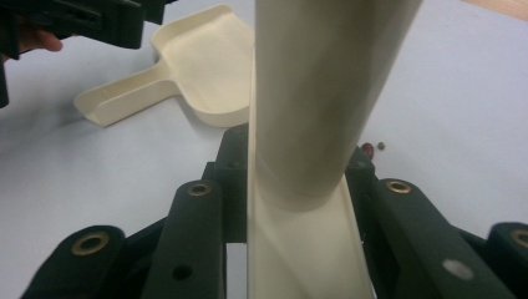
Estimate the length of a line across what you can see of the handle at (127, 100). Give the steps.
Actual size ≈ 3.0 cm
Edges: (119, 80), (133, 112)
Apparent size = √((133 − 119)² + (112 − 80)²) = 35 px
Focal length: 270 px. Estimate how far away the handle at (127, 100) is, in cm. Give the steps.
Distance = focal length × actual size / apparent size = 270 × 3.0 / 35 = 23.1 cm
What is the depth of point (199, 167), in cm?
18.9
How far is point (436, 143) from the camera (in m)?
0.18
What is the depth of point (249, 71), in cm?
24.8
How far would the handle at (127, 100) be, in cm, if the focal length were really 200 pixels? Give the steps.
Distance = focal length × actual size / apparent size = 200 × 3.0 / 35 = 17.1 cm
